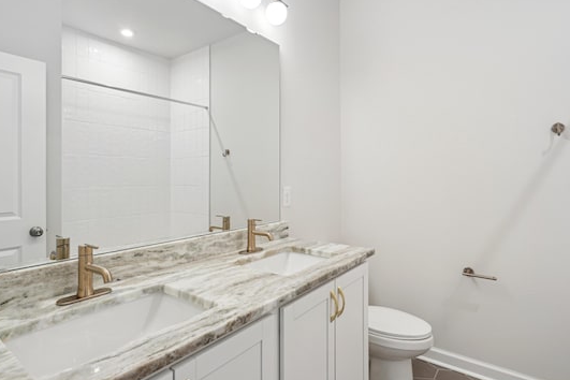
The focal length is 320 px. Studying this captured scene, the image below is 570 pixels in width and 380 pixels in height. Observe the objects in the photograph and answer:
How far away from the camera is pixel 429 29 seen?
2.08m

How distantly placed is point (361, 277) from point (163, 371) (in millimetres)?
1048

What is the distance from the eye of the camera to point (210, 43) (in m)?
1.46

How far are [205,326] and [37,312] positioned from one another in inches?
17.9

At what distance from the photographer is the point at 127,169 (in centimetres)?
116

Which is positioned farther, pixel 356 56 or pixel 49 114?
pixel 356 56

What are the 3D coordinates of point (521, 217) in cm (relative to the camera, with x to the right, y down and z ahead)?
(131, 15, 181)

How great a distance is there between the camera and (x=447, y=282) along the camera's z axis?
6.72 feet

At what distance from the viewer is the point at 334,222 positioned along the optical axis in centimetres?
239

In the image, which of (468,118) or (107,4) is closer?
(107,4)

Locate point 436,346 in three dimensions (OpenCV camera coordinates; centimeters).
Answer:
(98, 101, 210)

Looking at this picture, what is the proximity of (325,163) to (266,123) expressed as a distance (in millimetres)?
650

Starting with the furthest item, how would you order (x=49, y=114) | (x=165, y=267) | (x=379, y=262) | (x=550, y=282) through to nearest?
(x=379, y=262)
(x=550, y=282)
(x=165, y=267)
(x=49, y=114)

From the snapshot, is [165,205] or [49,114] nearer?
[49,114]

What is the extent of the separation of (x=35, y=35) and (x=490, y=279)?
7.76 feet

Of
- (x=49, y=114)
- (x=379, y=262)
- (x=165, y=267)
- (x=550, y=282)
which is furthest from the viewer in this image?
(x=379, y=262)

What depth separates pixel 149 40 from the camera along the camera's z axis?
1.23 meters

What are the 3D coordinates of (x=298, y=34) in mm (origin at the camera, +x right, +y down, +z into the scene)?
(86, -976, 2012)

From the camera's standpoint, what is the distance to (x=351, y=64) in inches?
94.1

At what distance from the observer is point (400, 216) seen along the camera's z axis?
221 cm

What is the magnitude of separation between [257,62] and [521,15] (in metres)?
1.48

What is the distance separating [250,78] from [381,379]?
179 centimetres

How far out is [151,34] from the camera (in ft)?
4.07
